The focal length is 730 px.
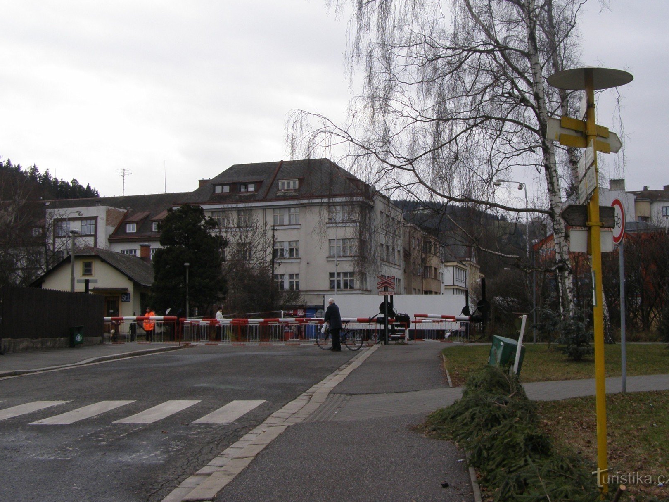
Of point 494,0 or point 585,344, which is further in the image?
point 494,0

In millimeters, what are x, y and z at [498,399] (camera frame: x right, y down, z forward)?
(1707, 1545, 7572)

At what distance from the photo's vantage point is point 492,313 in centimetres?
3518

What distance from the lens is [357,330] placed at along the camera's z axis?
2665 cm

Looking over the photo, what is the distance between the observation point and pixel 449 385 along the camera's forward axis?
12.2m

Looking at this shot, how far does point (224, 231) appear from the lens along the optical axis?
62.6m

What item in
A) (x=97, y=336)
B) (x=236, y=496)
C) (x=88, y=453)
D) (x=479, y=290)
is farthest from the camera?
(x=479, y=290)

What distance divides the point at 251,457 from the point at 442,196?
1146cm

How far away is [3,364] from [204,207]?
175 feet

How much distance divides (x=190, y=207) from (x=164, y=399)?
40781 millimetres

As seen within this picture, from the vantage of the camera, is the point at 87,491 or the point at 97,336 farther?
the point at 97,336

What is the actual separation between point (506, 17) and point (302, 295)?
2072 inches

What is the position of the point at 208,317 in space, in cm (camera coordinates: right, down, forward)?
(-688, 366, 3984)

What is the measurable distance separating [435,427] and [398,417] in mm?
1110

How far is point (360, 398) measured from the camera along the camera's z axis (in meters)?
11.6

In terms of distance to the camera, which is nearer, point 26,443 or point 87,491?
point 87,491

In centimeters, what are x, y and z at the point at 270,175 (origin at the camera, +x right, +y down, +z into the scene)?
(-668, -787, 7554)

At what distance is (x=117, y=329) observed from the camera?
1415 inches

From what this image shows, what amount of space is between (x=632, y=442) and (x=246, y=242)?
54426 millimetres

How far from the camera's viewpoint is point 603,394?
4.41 meters

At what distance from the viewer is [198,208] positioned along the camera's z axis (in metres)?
51.5

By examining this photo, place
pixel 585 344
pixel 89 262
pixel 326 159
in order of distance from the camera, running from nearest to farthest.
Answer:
1. pixel 585 344
2. pixel 326 159
3. pixel 89 262

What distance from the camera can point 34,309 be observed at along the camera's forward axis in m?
24.0
